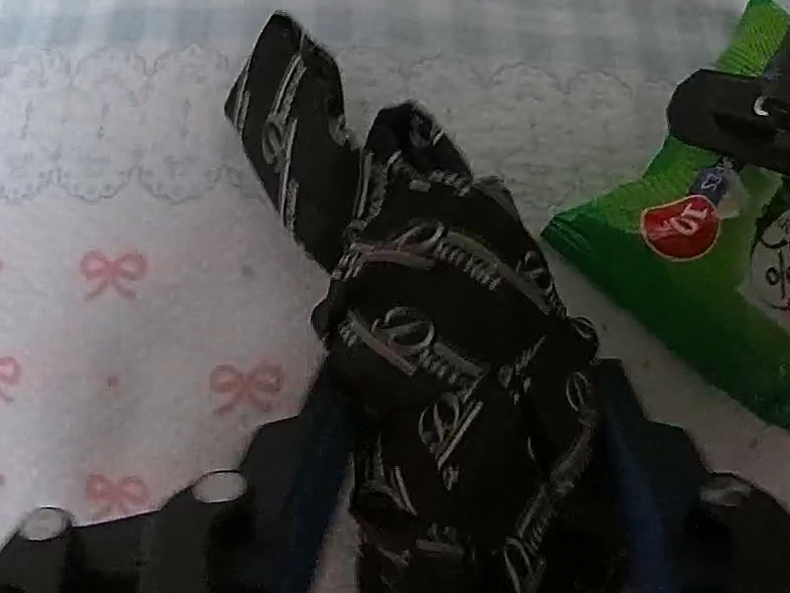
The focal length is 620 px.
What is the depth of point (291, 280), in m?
0.121
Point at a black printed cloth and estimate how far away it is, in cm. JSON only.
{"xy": [443, 323], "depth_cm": 9.7}
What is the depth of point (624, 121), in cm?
15.2
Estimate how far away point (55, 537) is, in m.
0.063
